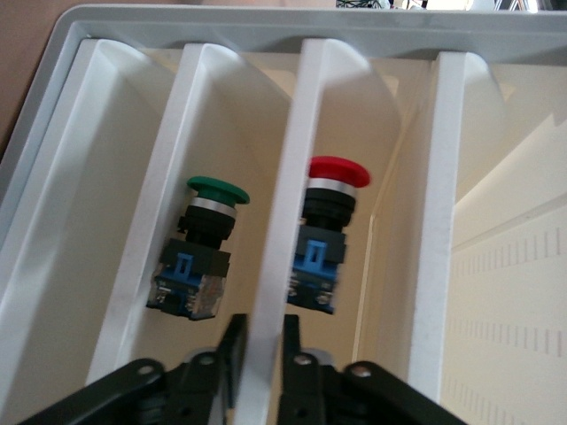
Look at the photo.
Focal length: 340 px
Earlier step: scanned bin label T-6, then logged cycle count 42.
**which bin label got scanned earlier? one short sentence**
The bin label scanned was T-6.

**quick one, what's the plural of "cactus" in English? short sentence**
The plural of "cactus" is "cacti" or "cactuses".

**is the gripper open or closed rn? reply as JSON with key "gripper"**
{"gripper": "open"}

**How far does the camera sit from the green-capped button at pixel (201,244), in m?**
0.191 meters

**Distance, the surface at (133,166) to the surface at (19,112), in m?**
0.070 meters

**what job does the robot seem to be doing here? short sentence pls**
It seems to be picking or sorting push buttons in a divided bin.

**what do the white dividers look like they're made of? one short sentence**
They look like they're made of plastic.

**Roughly how far is the surface at (138,88) from the green-capped button at pixel (201,244) in the actual scene, in m?**
0.123 meters

